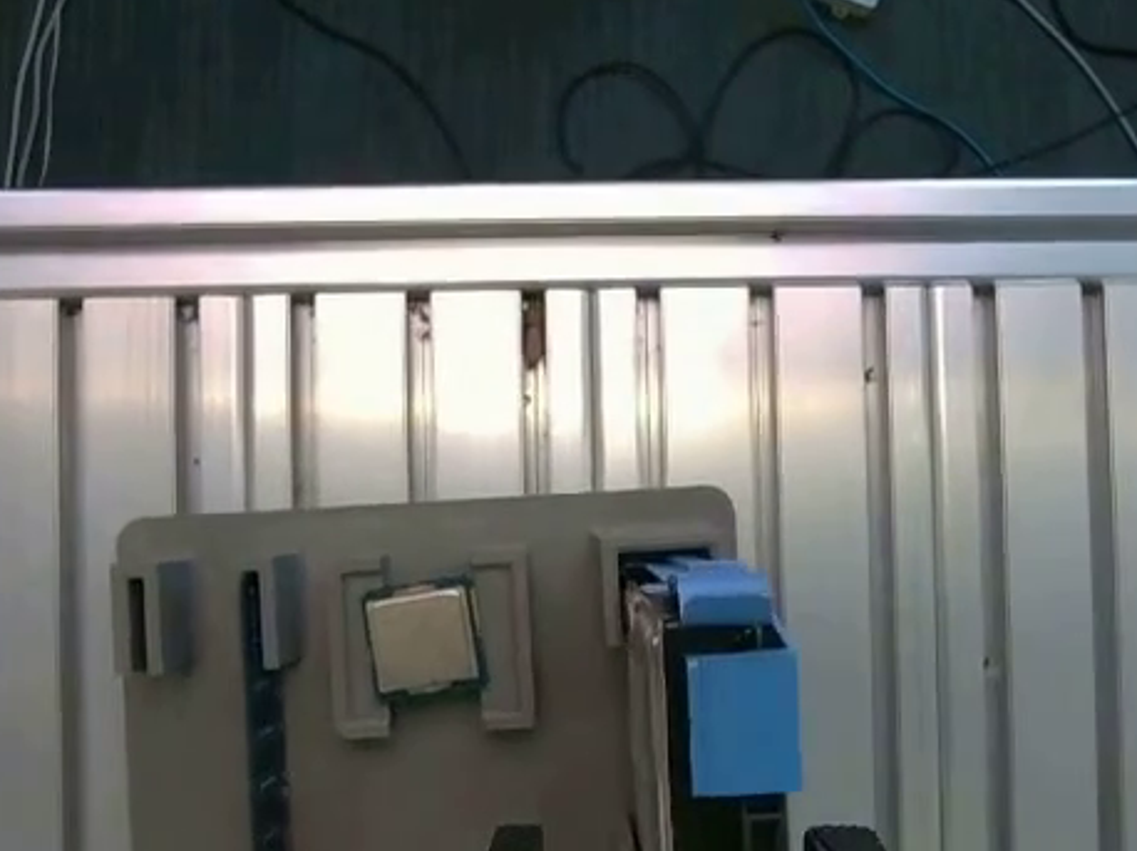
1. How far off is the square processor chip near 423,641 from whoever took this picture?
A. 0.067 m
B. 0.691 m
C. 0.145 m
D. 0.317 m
D
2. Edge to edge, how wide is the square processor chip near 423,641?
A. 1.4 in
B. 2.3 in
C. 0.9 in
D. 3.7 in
A
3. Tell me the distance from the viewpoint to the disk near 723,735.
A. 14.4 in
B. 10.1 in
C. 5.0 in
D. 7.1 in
D
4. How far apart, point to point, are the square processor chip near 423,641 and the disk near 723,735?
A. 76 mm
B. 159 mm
B
